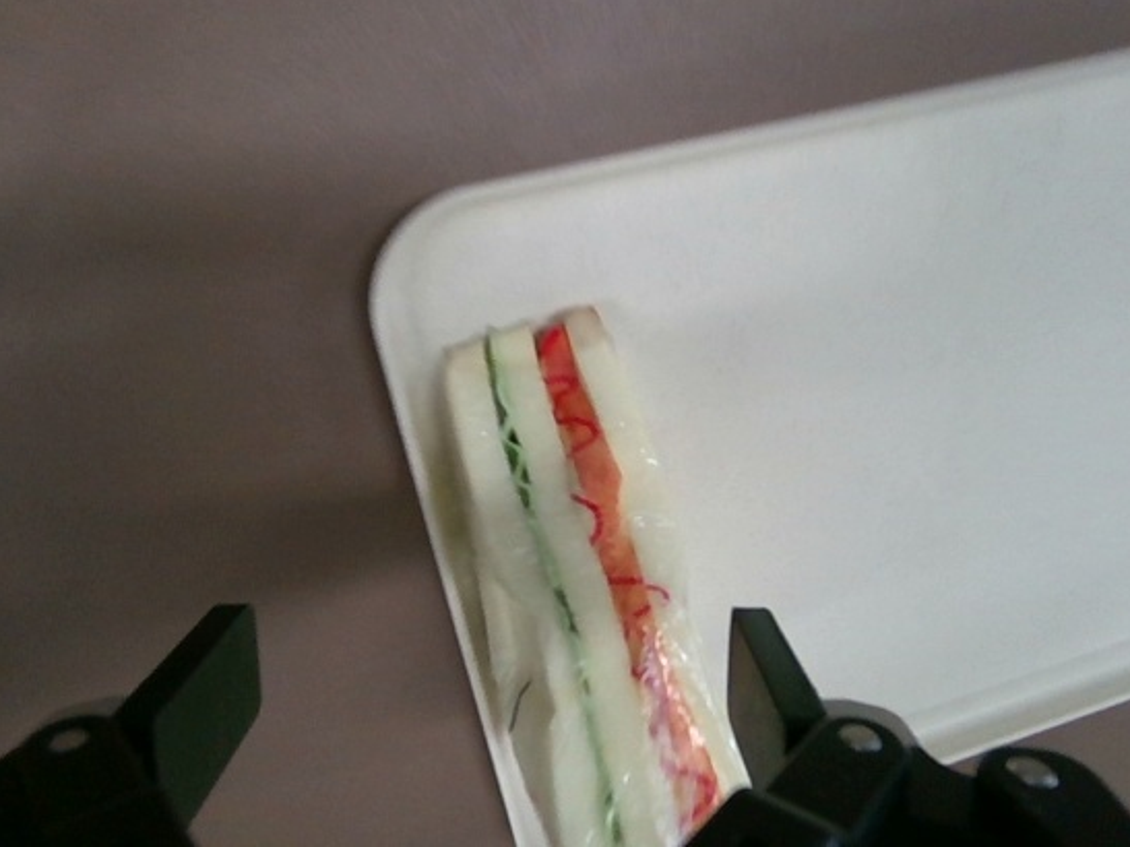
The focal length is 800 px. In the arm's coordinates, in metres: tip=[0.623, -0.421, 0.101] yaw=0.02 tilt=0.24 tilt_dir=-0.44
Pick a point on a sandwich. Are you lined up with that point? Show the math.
Sandwich: at (587, 579)
Where the gripper would land: (460, 473)
Gap right in the picture ≈ 0.032 m
Gap up in the picture ≈ -0.029 m
Picture right, in the arm's axes = (cos(yaw), sin(yaw)) = (cos(0.02), sin(0.02)) = (1.000, 0.020)
Picture up, in the arm's axes = (-sin(yaw), cos(yaw)) = (-0.020, 1.000)
Move = gap right × picture right + gap up × picture up = 0.032 × (1.000, 0.020) + (-0.029) × (-0.020, 1.000) = (0.033, -0.028) m
Target = tip + move = (0.623, -0.421) + (0.033, -0.028) = (0.656, -0.449) m
Distance to move = √(0.033² + (-0.028)²) = 0.043 m
Lined up (within 0.02 m)? 0.043 ≥ 0.02, so no
